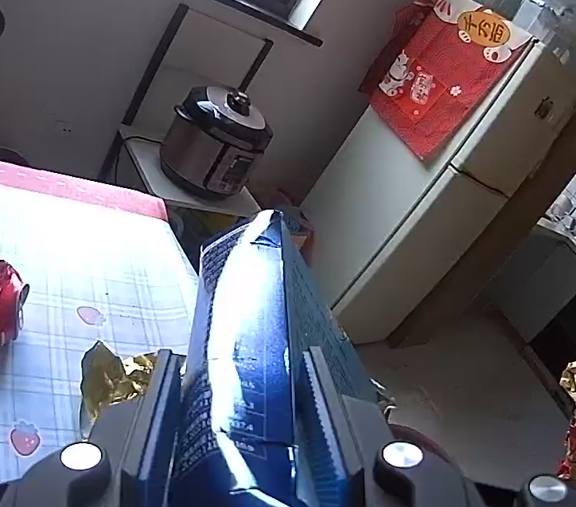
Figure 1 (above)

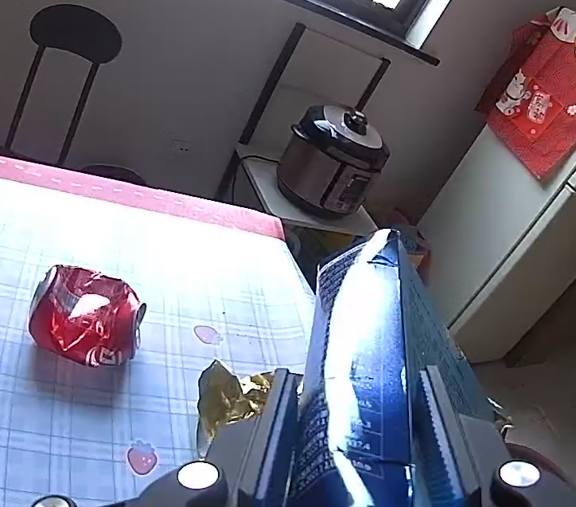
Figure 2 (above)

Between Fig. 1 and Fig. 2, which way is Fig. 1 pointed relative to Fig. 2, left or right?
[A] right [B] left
A
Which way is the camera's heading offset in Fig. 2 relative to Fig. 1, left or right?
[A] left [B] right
A
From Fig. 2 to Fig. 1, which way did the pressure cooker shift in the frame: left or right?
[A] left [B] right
A
